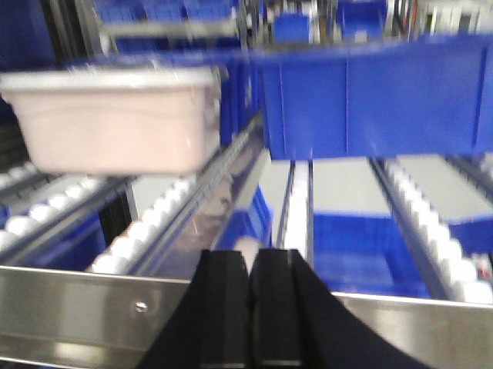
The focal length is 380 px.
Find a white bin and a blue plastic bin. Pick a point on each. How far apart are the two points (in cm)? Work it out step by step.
White bin: pixel (129, 121), depth ≈ 52.9 cm
Blue plastic bin: pixel (393, 98), depth ≈ 56.2 cm
Difference across the image ≈ 37.9 cm
Depth difference = 56.2 − 52.9 = 3.3 cm
Total distance = √(difference across the image² + depth difference²) = √(37.9² + 3.3²) = 38.0 cm
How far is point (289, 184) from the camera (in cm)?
55.8
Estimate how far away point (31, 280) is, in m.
0.291
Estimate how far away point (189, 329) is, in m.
0.079
